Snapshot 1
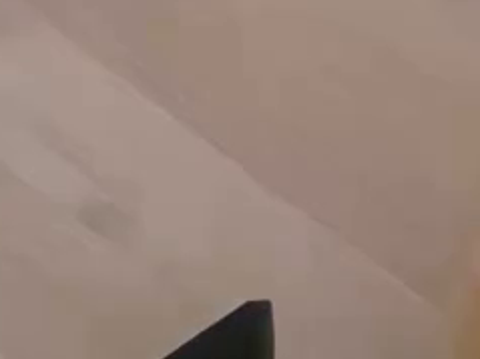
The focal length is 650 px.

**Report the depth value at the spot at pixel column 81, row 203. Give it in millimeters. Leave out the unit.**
213

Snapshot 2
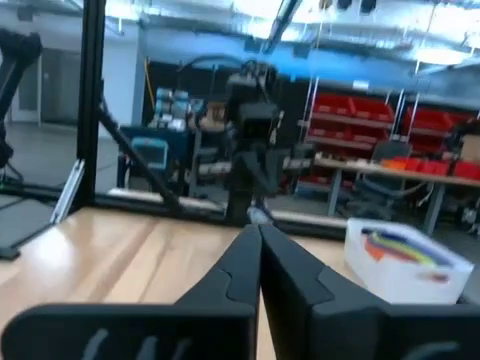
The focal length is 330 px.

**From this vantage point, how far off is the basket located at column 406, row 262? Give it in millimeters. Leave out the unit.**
480

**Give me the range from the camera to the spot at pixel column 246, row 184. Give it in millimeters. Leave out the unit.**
458

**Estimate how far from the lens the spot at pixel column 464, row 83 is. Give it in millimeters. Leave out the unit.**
4401

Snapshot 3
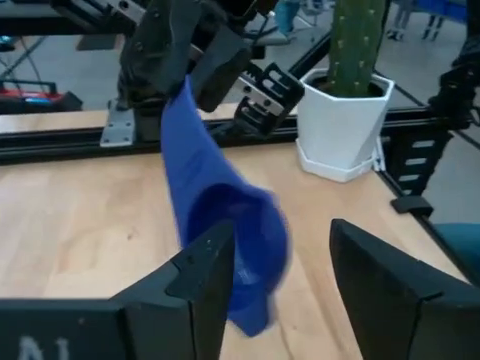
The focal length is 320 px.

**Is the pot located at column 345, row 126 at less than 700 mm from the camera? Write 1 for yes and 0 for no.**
1

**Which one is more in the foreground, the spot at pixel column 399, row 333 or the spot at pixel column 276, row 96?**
spot at pixel column 399, row 333

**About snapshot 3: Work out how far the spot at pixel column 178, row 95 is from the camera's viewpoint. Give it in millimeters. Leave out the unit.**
169

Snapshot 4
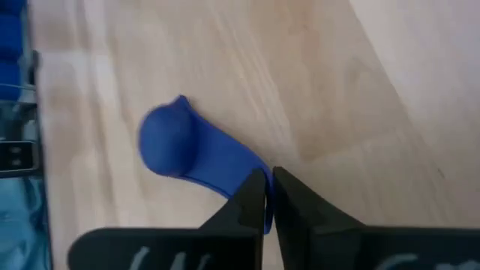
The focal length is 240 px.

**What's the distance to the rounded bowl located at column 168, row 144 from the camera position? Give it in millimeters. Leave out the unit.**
136

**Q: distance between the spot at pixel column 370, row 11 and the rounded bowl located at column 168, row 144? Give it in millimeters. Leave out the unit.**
115

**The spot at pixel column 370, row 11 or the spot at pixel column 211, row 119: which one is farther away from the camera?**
spot at pixel column 211, row 119

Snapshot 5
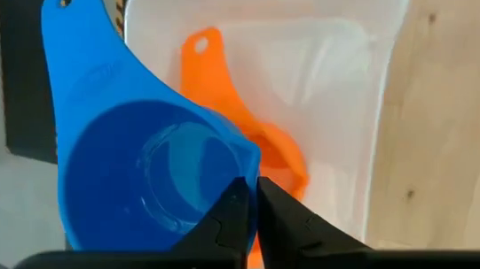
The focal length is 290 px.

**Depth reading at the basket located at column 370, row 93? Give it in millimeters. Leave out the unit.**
187

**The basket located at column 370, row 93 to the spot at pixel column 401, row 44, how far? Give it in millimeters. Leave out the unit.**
33

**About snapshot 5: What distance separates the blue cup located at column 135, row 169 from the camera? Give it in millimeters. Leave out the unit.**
133

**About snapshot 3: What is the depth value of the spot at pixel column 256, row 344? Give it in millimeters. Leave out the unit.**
302

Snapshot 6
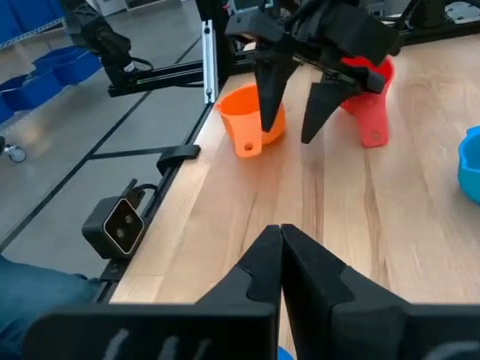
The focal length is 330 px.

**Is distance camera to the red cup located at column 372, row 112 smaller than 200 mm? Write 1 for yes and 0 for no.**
0

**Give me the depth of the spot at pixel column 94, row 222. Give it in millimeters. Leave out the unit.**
289

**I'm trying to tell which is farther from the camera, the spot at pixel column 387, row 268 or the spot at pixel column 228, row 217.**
spot at pixel column 228, row 217

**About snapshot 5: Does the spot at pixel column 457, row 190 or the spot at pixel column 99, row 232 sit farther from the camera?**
spot at pixel column 457, row 190

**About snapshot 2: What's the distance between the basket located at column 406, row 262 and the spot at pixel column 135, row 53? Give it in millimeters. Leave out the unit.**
4923

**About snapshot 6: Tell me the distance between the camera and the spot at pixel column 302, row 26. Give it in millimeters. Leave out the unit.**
303

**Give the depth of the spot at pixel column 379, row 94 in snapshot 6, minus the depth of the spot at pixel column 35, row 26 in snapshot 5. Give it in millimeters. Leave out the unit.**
-974

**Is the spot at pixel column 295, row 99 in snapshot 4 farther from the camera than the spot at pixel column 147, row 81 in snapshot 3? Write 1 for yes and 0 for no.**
0

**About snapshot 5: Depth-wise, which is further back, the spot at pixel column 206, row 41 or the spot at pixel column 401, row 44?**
spot at pixel column 206, row 41

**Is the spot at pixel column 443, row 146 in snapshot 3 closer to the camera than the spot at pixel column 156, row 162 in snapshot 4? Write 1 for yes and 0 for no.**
0

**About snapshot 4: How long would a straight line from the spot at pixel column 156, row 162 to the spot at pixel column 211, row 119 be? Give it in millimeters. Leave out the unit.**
41

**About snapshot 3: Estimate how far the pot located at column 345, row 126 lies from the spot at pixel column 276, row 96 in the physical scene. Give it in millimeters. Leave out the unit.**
225

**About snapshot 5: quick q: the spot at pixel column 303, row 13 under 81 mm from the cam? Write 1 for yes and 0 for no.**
0

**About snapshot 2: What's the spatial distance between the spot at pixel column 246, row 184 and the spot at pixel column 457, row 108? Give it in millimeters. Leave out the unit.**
4768

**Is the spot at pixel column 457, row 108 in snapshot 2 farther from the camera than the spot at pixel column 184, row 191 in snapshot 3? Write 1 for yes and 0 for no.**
1

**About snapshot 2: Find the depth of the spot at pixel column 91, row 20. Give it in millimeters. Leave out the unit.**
631

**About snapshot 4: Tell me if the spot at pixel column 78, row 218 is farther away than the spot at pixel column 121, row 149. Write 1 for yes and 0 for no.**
1

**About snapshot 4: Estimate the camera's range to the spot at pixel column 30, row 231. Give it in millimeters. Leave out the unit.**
332

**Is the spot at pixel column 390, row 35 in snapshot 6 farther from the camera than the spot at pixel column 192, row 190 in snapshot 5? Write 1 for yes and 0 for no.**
1

